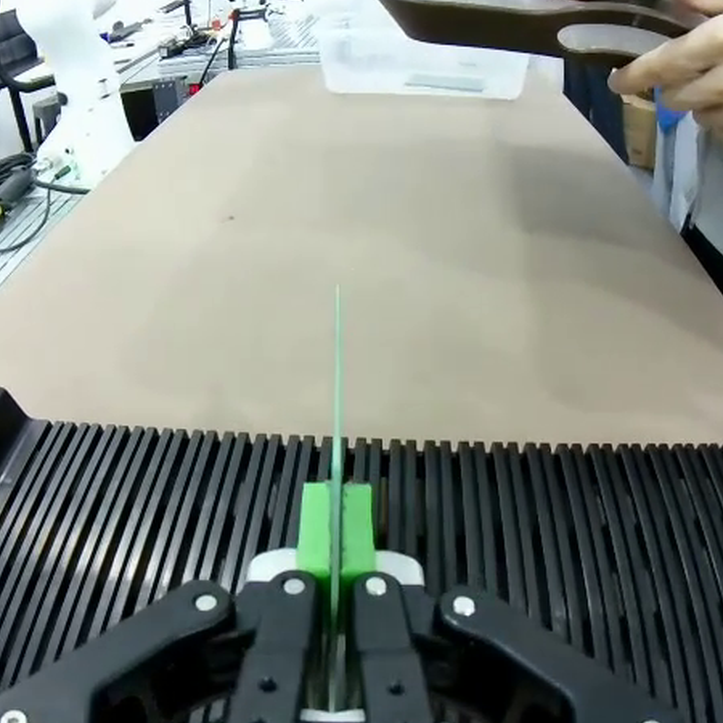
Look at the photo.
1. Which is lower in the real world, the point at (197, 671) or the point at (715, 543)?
point at (715, 543)
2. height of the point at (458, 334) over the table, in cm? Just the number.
0.0
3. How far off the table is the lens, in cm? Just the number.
22.4
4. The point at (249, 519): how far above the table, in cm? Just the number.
2.3
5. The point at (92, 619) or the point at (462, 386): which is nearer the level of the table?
point at (462, 386)
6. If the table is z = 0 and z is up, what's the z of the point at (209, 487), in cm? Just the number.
2.4
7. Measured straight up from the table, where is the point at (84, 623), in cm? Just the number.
2.3
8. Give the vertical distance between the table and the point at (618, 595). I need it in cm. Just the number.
2.2
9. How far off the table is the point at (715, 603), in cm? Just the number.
2.4
